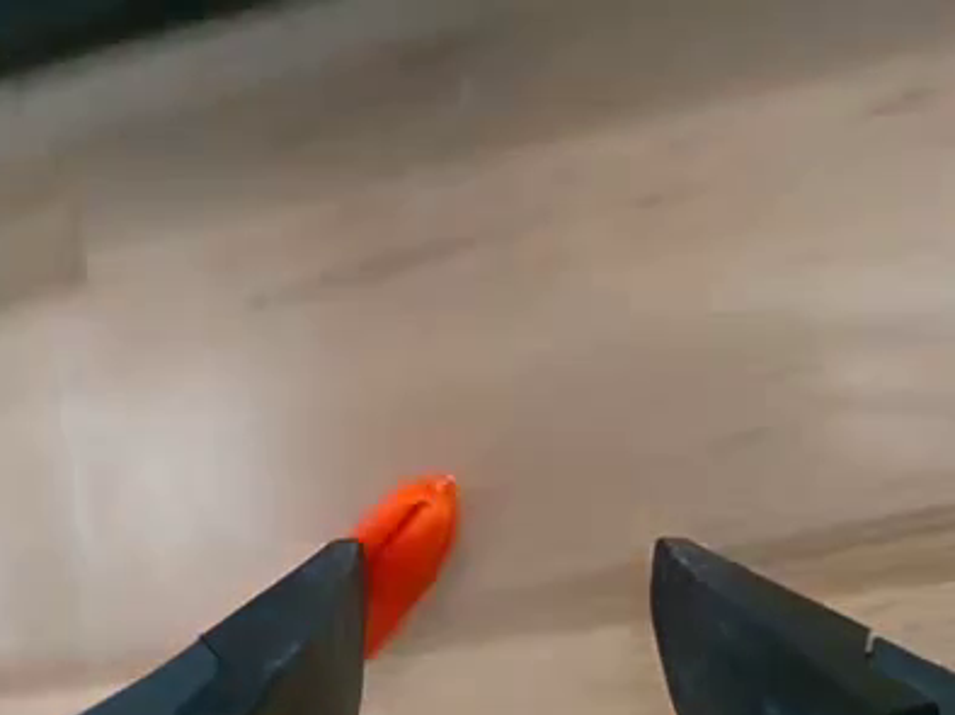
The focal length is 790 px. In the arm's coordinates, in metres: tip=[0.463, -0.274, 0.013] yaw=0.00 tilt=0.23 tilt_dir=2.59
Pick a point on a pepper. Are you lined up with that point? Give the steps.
Pepper: at (403, 546)
Going straight down, the gripper lands at: (534, 545)
Error right in the image ≈ -0.018 m
Error up in the image ≈ 0.001 m
Image right, in the arm's axes = (cos(yaw), sin(yaw)) = (cos(0.00), sin(0.00)) = (1.000, 0.000)
Image up, in the arm's axes = (-sin(yaw), cos(yaw)) = (0.000, 1.000)
Move = error right × image right + error up × image up = -0.018 × (1.000, 0.000) + 0.001 × (0.000, 1.000) = (-0.018, 0.001) m
New position = tip + move = (0.463, -0.274) + (-0.018, 0.001) = (0.445, -0.273) m
Length of the move = √((-0.018)² + 0.001²) = 0.018 m
Lined up (within 0.02 m)? 0.018 < 0.02, so yes
